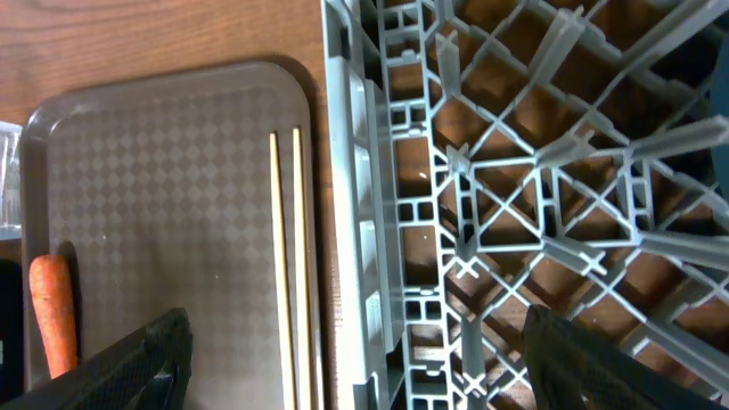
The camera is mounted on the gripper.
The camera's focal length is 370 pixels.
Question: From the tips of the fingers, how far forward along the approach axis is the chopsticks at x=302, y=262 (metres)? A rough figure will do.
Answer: 0.17 m

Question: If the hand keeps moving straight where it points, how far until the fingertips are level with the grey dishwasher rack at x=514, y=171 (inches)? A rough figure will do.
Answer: 6 in

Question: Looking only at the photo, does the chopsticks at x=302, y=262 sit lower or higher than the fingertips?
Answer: Higher

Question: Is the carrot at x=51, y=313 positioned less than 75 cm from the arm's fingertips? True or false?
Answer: True

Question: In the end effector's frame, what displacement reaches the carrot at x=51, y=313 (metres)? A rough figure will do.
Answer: Left 0.28 m, then down 0.16 m, then forward 0.18 m

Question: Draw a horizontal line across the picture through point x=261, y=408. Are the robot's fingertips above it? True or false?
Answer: True

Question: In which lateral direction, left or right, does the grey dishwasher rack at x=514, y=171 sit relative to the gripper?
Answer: Right

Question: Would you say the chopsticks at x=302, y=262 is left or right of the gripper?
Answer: Left

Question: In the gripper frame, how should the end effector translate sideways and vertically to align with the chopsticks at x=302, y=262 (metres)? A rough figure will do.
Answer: Left 0.05 m, then down 0.09 m

